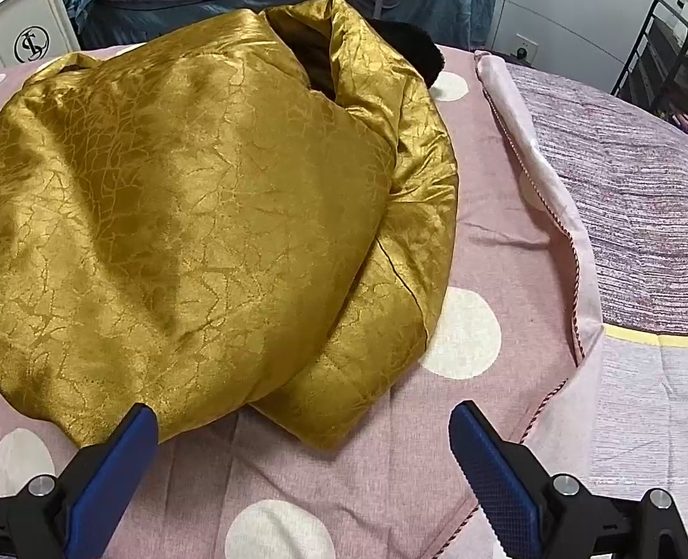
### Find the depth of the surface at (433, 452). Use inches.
8.6 inches

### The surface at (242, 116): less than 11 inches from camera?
yes

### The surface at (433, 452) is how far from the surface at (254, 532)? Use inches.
4.8 inches

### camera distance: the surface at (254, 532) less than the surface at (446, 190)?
yes

